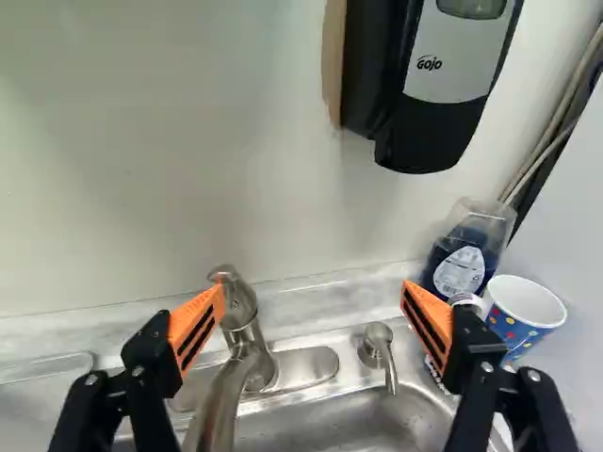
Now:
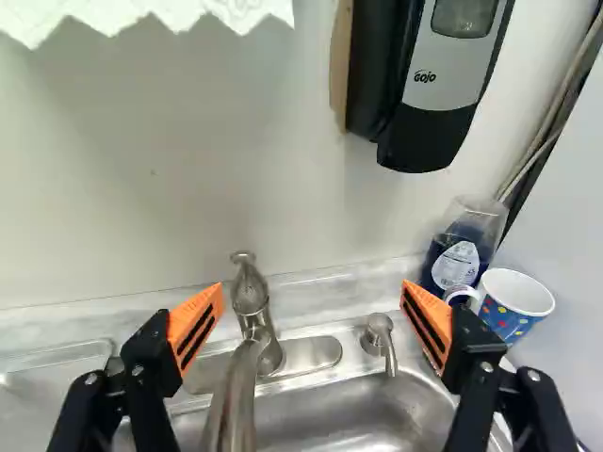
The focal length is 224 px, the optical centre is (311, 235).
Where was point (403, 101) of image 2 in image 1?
[405, 92]
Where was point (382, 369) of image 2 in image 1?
[382, 383]
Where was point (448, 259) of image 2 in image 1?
[450, 265]
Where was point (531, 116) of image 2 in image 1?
[540, 112]
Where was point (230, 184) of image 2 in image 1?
[214, 185]
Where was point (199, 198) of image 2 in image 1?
[180, 201]
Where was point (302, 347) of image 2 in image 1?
[296, 360]
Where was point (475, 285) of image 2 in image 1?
[480, 293]
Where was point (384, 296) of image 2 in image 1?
[384, 303]
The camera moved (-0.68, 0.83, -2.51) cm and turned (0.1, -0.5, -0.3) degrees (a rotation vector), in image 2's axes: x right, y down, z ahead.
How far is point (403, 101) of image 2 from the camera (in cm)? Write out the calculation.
Same point in image 1: (405, 92)
Lens distortion: small
Corrected for the turn = (405, 92) rotated by (-0.1, 0.5, 0.3) degrees = (408, 93)
Disparity in y = 93 - 101 = -8 px, too small to triangulate
Depth by eye ≈ 19.5 cm
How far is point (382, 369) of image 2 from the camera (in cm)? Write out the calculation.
Same point in image 1: (382, 383)
Lens distortion: small
Corrected for the turn = (382, 383) rotated by (-0.1, 0.5, 0.3) degrees = (383, 384)
Disparity in y = 384 - 369 = 15 px
Pixels from centre = 384 - 235 = 149 px
Depth = (focal length · move down - pixels from centre · move ahead) / disparity = (224 · 0.83 - 149 · (-2.51)) / 15 = (185.92 - (-373.99)) / 15 = 559.91 / 15 = 37.3 cm
